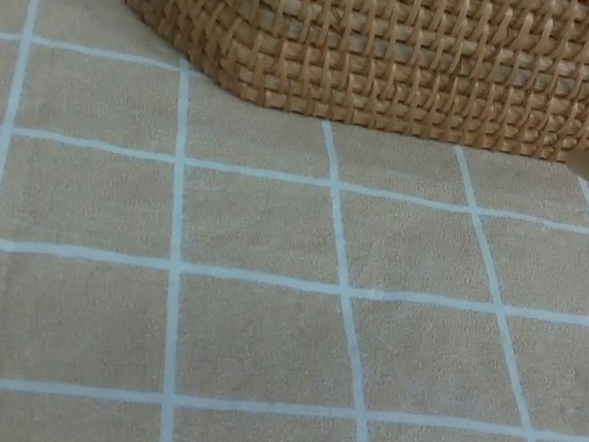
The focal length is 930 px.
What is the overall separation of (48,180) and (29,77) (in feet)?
0.14

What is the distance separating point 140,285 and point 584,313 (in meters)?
0.14

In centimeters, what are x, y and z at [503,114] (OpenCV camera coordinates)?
(6.8, -3.5, 29.8)

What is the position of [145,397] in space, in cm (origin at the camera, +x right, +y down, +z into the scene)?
(-3.5, 4.2, 22.6)

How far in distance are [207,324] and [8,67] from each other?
0.11 meters

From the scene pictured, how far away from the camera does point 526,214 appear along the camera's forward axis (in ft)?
1.04

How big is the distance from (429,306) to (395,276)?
0.01m

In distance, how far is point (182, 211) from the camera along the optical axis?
0.880 feet

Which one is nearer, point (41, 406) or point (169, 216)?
point (41, 406)

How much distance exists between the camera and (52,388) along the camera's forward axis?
0.720ft

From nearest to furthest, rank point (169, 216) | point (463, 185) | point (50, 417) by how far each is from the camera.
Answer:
point (50, 417) < point (169, 216) < point (463, 185)

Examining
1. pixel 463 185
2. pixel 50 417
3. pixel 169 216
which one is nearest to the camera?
pixel 50 417

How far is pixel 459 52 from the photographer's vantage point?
0.908 ft

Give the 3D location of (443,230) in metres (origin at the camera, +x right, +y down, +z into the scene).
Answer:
(0.048, 0.003, 0.297)

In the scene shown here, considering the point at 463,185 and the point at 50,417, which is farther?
the point at 463,185

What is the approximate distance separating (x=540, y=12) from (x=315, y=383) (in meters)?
0.12

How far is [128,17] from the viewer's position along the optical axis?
320mm

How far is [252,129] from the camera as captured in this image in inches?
11.84

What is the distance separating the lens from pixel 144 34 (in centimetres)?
31.6

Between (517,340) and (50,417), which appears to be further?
(517,340)

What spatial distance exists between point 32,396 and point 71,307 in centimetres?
2.7

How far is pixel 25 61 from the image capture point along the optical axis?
0.950ft

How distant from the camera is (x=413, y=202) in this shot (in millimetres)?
301
